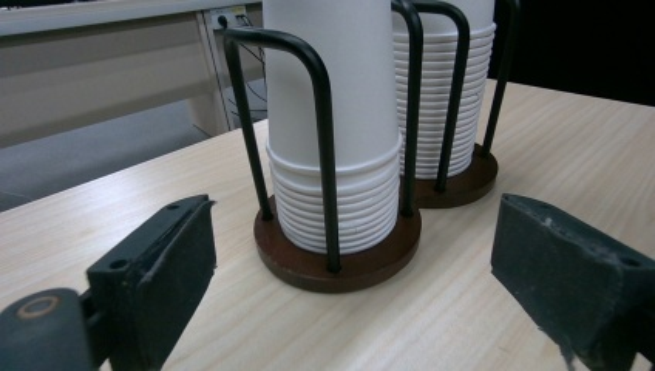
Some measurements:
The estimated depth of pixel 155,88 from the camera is 131.5 cm.
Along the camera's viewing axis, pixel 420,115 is 21.9 cm out.
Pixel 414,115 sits 17.7 cm from the camera.
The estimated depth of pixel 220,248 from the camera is 21.7 cm.
